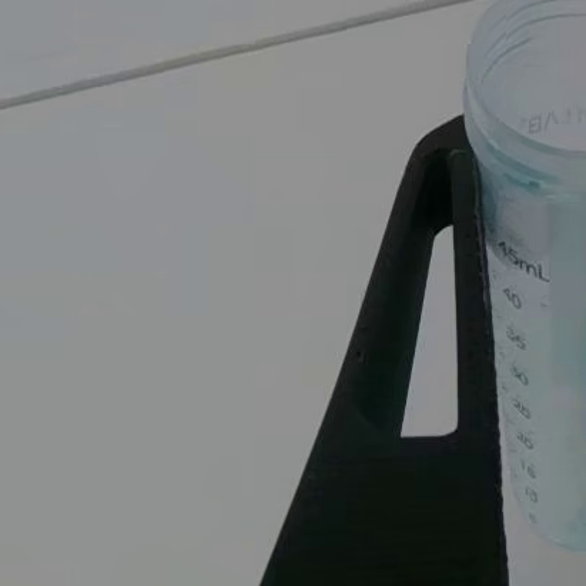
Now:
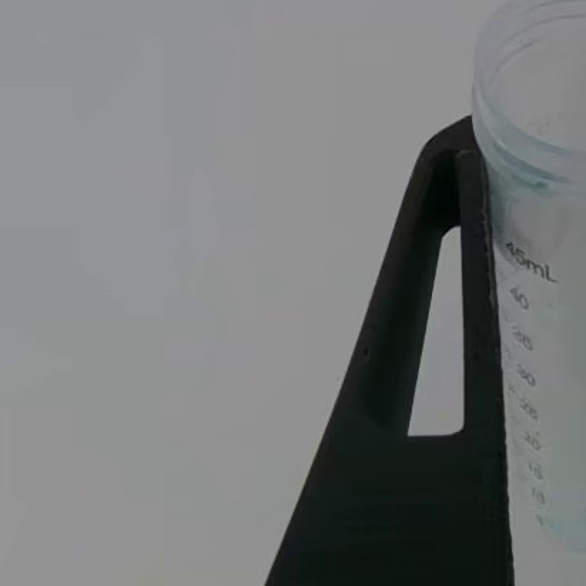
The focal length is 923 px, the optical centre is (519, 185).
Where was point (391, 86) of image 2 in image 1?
[309, 239]
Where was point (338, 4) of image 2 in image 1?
[248, 166]
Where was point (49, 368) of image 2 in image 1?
out of view
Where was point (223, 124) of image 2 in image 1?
[139, 309]
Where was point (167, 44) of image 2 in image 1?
[79, 237]
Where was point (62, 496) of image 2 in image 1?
out of view
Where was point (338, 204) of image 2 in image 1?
[264, 373]
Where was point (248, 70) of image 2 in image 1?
[162, 249]
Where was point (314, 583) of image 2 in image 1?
on the gripper
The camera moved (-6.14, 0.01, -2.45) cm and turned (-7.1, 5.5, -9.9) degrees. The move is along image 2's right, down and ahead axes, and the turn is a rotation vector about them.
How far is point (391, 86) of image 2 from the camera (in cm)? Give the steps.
In image 1: (309, 239)
Lens distortion: small
With the camera's turn undone = (309, 239) rotated by (7.1, -5.5, 9.9) degrees = (217, 79)
Shift in x = 217 - 391 = -174 px
Pixels from centre = 217 - 519 = -302 px
Depth = (focal length × move right - pixels from centre × move ahead) / shift = (923 × (-6.14) - (-302) × (-2.45)) / (-174) = (-5667.22 - 739.9) / (-174) = -6407.12 / (-174) = 36.8 cm
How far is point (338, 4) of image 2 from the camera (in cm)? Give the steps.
In image 1: (248, 166)
Lens distortion: small
With the camera's turn undone = (248, 166) rotated by (7.1, -5.5, 9.9) degrees = (162, -8)
Shift in x = 162 - 338 = -176 px
Pixels from centre = 162 - 519 = -357 px
Depth = (focal length × move right - pixels from centre × move ahead) / shift = (923 × (-6.14) - (-357) × (-2.45)) / (-176) = (-5667.22 - 874.65) / (-176) = -6541.87 / (-176) = 37.2 cm
